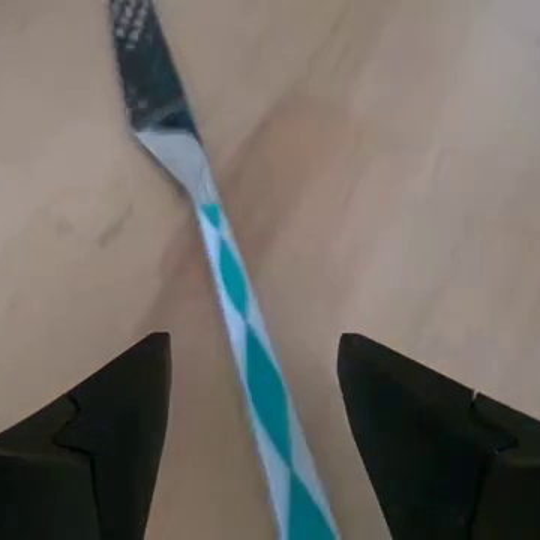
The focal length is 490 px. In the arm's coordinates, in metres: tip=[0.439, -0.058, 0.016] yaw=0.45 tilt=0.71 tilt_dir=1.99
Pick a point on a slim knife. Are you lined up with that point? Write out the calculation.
Slim knife: at (233, 285)
Where the gripper would land if it went straight down: (253, 368)
Offset right in the picture ≈ -0.004 m
Offset up in the picture ≈ 0.021 m
Picture right, in the arm's axes = (cos(yaw), sin(yaw)) = (cos(0.45), sin(0.45)) = (0.900, 0.435)
Picture up, in the arm's axes = (-sin(yaw), cos(yaw)) = (-0.435, 0.900)
Move = offset right · picture right + offset up · picture up = -0.004 · (0.900, 0.435) + 0.021 · (-0.435, 0.900) = (-0.013, 0.017) m
Target = tip + move = (0.439, -0.058) + (-0.013, 0.017) = (0.426, -0.041) m
Distance to move = √((-0.013)² + 0.017²) = 0.021 m
Lined up (within 0.02 m)? 0.021 ≥ 0.02, so no
